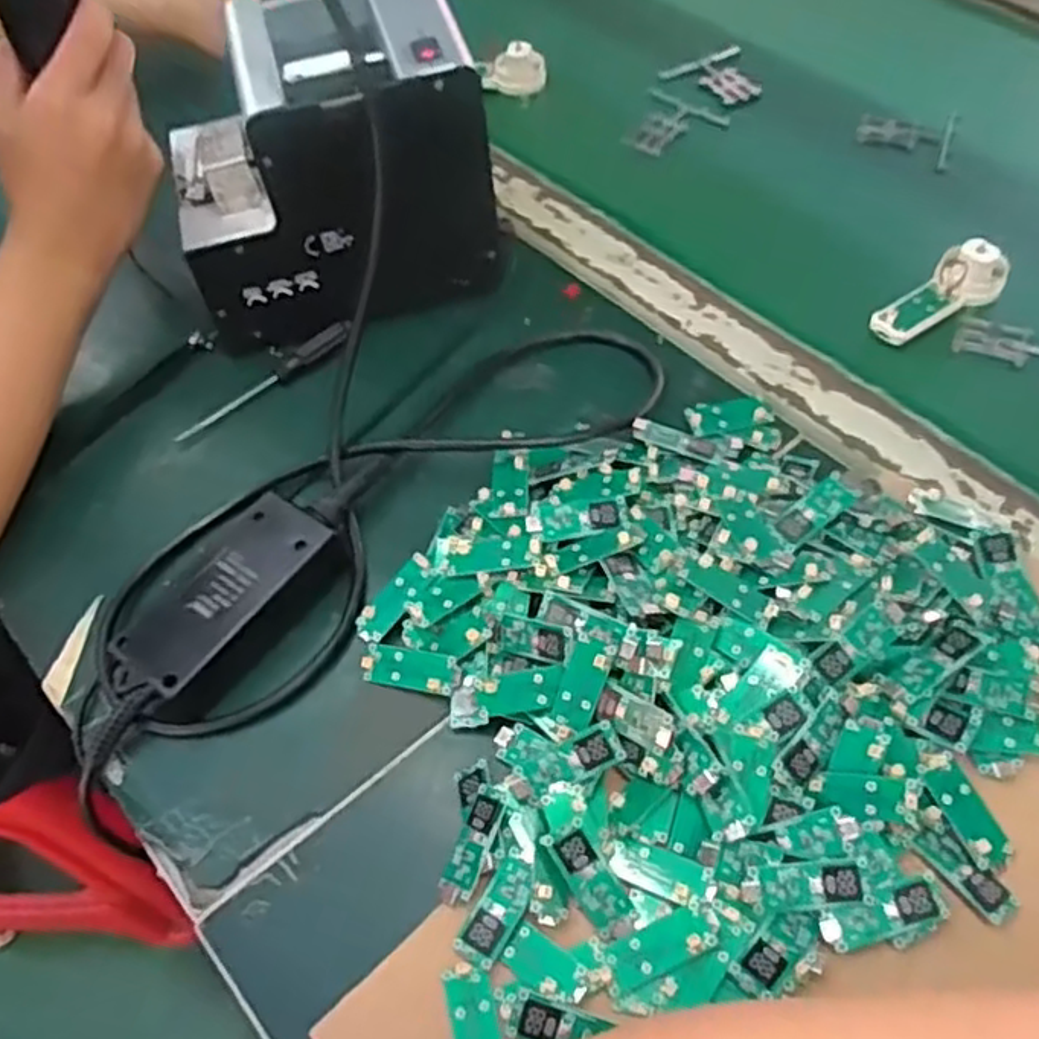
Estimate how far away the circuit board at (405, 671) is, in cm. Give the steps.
Endpoints: (361, 660), (460, 680)
Physical size ≈ 5.0 cm
Size in pixels = √((460 - 361)² + (680 - 660)²) = 101 px
Focal length ≈ 900 px
Distance from the camera = focal length · physical size / size in pixels = 900 · 5.0 / 101 = 44.6 cm
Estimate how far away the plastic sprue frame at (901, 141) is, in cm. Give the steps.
Endpoints: (857, 125), (952, 147)
Physical size ≈ 7.0 cm
Size in pixels = √((952 - 857)² + (147 - 125)²) = 98 px
Distance from the camera = focal length · physical size / size in pixels = 900 · 7.0 / 98 = 64.3 cm
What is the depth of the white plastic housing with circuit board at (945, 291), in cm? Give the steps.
Endpoints: (868, 324), (1008, 258)
Physical size ≈ 9.3 cm
Size in pixels = √((1008 - 868)² + (324 - 258)²) = 155 px
Distance from the camera = focal length · physical size / size in pixels = 900 · 9.3 / 155 = 54.0 cm
